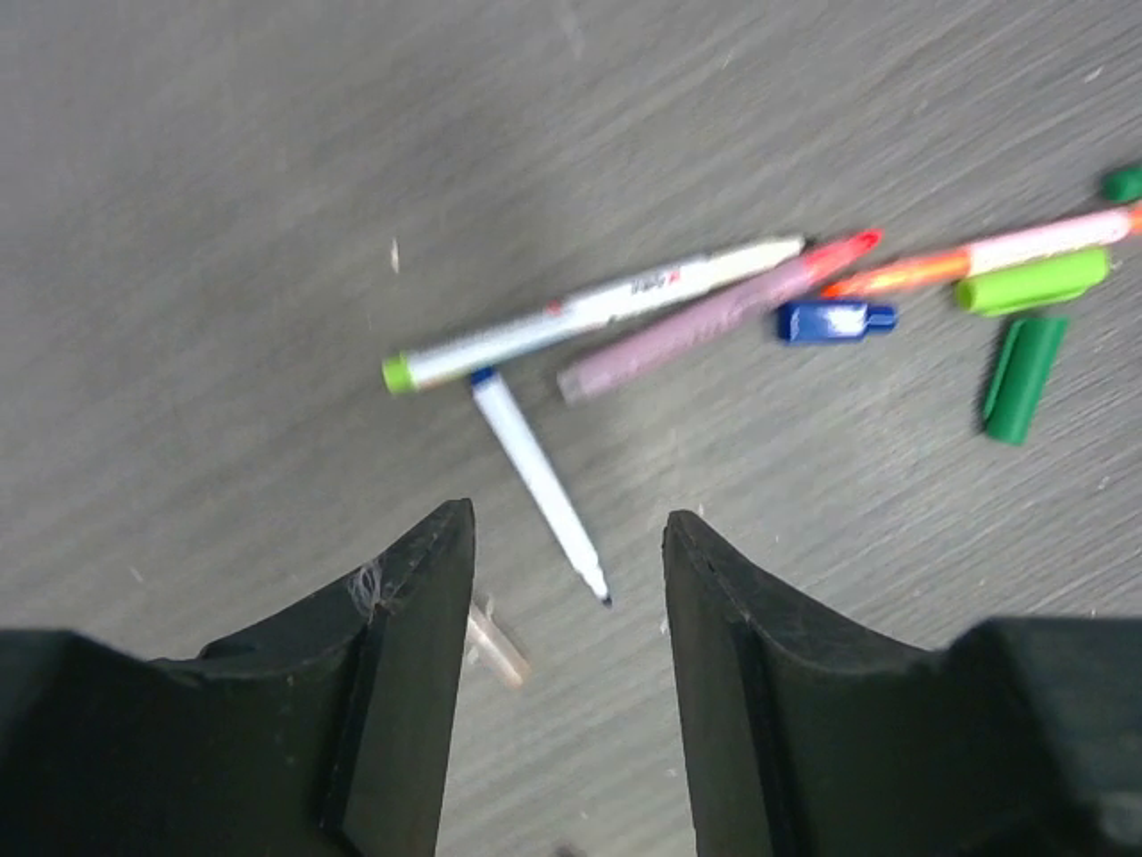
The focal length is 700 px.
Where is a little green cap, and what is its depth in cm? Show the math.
Position in the image: (1032, 340)
Endpoints: (996, 440), (1041, 317)
Apparent size = √((1041 - 996)² + (440 - 317)²) = 131 px
True size ≈ 4.0 cm
Depth = focal length × true size / apparent size = 700 × 4.0 / 131 = 21.4 cm
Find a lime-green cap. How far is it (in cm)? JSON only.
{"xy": [1053, 281], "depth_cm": 20.8}
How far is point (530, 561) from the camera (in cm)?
22.8
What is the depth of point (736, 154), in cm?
20.6
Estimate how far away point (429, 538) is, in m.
0.12
